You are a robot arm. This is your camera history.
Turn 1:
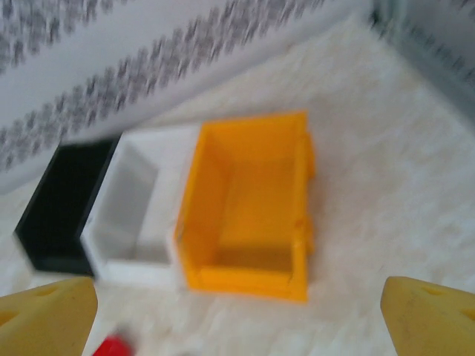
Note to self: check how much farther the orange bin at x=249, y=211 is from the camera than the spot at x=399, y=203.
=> 5.5 centimetres
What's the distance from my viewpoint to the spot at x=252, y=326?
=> 28.8 centimetres
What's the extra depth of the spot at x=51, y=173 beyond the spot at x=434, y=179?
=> 10.7 centimetres
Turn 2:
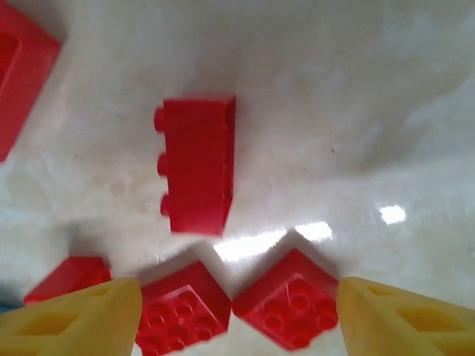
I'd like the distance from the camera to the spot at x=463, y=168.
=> 11.7 centimetres
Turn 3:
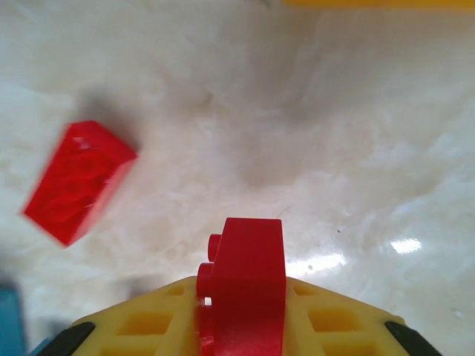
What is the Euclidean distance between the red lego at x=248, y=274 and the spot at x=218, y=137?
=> 9.1 centimetres
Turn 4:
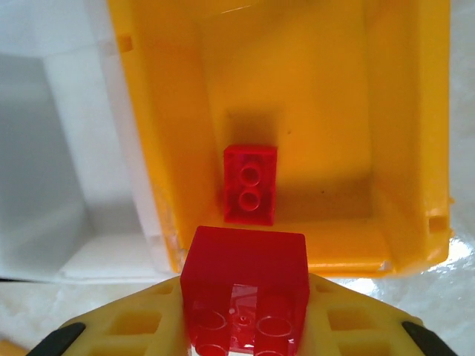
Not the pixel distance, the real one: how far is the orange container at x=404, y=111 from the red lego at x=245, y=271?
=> 10.0 centimetres
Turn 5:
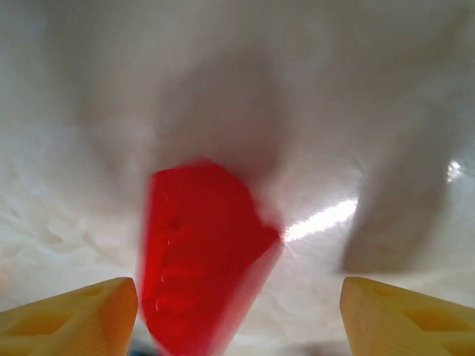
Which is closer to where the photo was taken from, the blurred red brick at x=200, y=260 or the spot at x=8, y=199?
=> the blurred red brick at x=200, y=260
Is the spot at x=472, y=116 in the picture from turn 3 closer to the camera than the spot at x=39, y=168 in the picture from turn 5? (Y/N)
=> N
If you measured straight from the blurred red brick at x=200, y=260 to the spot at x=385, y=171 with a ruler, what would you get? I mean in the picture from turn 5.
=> 5.6 centimetres
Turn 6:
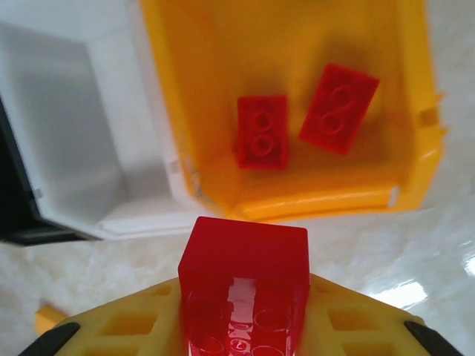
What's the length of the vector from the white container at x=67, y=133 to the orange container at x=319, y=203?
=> 19.4 centimetres
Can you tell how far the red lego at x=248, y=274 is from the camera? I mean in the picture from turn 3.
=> 7.7 centimetres
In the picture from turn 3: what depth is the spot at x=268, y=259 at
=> 8.4 centimetres
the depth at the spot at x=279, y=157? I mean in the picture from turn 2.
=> 12.4 centimetres
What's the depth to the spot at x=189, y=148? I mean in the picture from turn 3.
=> 15.7 centimetres
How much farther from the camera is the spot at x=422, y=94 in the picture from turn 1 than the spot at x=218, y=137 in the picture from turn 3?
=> 19.3 centimetres
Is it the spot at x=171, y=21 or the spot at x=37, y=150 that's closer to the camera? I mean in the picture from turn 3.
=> the spot at x=171, y=21
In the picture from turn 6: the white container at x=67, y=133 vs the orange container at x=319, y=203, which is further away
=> the white container
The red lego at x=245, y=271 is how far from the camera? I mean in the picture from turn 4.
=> 7.1 centimetres
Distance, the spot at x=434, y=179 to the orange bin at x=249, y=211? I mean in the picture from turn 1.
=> 19.8 centimetres
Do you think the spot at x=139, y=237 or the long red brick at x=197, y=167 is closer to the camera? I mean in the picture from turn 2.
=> the long red brick at x=197, y=167
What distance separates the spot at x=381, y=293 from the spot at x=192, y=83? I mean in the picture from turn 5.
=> 7.5 centimetres
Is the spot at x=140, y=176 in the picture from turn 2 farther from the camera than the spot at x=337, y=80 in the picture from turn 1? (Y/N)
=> N
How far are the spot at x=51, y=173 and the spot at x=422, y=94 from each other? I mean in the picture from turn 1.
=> 49.2 centimetres
